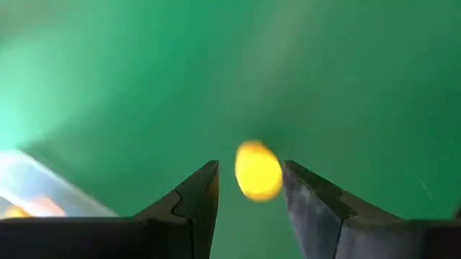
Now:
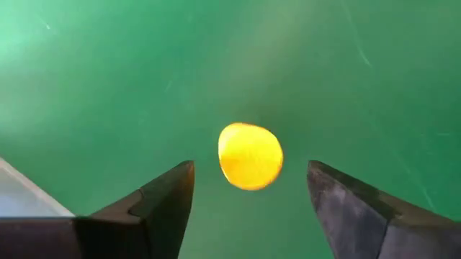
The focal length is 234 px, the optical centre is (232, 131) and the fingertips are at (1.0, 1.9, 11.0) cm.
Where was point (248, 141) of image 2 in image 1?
[255, 158]
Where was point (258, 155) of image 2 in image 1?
[263, 170]
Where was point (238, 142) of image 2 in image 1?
[248, 159]
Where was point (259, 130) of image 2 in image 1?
[263, 148]
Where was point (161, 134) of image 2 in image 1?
[192, 156]
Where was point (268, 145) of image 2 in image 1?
[270, 162]
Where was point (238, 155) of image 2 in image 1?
[248, 171]
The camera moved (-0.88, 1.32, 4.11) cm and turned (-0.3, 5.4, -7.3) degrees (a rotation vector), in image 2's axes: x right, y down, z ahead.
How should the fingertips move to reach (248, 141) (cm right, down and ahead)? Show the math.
Same point in image 1: (255, 158)
Lens distortion: small
Corrected for the turn = (255, 158) rotated by (0.3, -5.4, 7.3) degrees = (229, 158)
Parallax in x = 229 - 248 = -19 px
Pixels from centre = 229 - 232 = -3 px
Depth = (focal length * move right - pixels from centre * move ahead) / parallax = (234 * (-0.88) - (-3) * 4.11) / (-19) = (-205.92 - (-12.33)) / (-19) = -193.59 / (-19) = 10.2 cm
Right of the camera = (x - centre x) * depth / focal length = (248 - 232) * 10.2 / 234 = 0.7 cm
Down from the camera = (y - centre y) * depth / focal length = (141 - 131) * 10.2 / 234 = 0.4 cm
Offset = (right, down, depth) - fingertips = (0.7, 0.4, 10.2) - (1.0, 1.9, 11.0) = (-0.3, -1.5, -0.8) cm
Between the fingers? maybe
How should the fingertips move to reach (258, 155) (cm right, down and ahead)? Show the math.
Same point in image 1: (263, 170)
Lens distortion: small
Corrected for the turn = (263, 170) rotated by (0.3, -5.4, 7.3) degrees = (236, 171)
Parallax in x = 236 - 258 = -22 px
Pixels from centre = 236 - 232 = 4 px
Depth = (focal length * move right - pixels from centre * move ahead) / parallax = (234 * (-0.88) - 4 * 4.11) / (-22) = (-205.92 - 16.44) / (-22) = -222.36 / (-22) = 10.1 cm
Right of the camera = (x - centre x) * depth / focal length = (258 - 232) * 10.1 / 234 = 1.1 cm
Down from the camera = (y - centre y) * depth / focal length = (155 - 131) * 10.1 / 234 = 1.0 cm
Offset = (right, down, depth) - fingertips = (1.1, 1.0, 10.1) - (1.0, 1.9, 11.0) = (0.1, -0.9, -0.9) cm
Between the fingers? maybe
